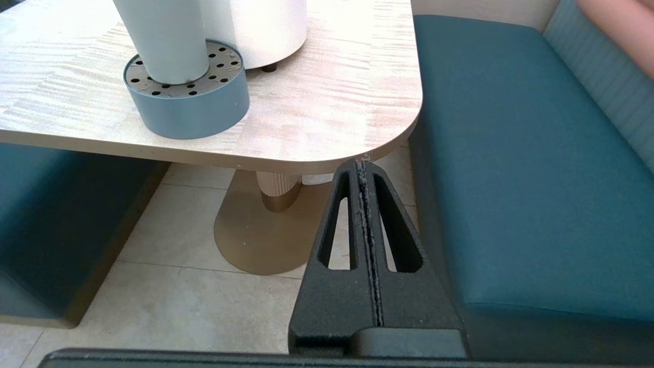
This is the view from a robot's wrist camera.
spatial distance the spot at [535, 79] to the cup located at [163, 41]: 102.7 centimetres
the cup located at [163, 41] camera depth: 28.7 centimetres
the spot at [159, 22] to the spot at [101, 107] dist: 14.6 centimetres
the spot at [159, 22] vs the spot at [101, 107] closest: the spot at [159, 22]
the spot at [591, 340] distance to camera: 59.4 centimetres
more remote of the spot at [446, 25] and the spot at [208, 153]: the spot at [446, 25]
